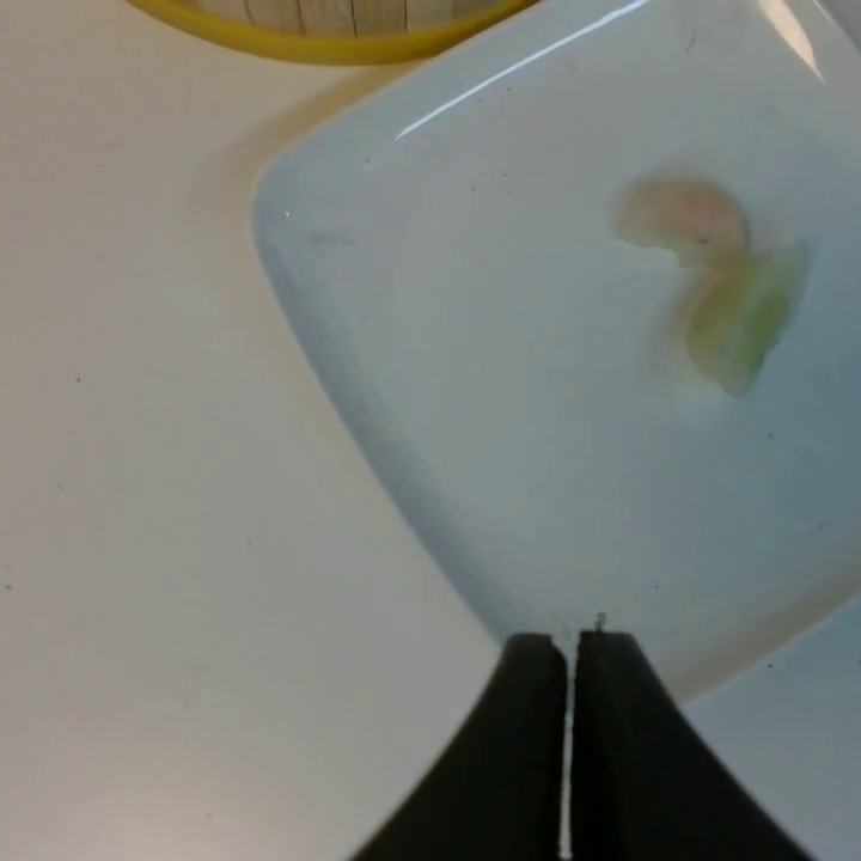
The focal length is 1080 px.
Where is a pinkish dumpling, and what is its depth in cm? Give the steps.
Position in the image: (681, 217)
Edges: (620, 204), (746, 238)
Span in pixels = √((746 - 620)² + (238 - 204)²) = 131 px
True span ≈ 4.7 cm
Depth = focal length · true span / span in pixels = 1080 · 4.7 / 131 = 38.7 cm
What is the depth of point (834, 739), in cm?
36.5
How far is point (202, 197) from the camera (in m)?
0.374
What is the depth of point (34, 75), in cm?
37.6
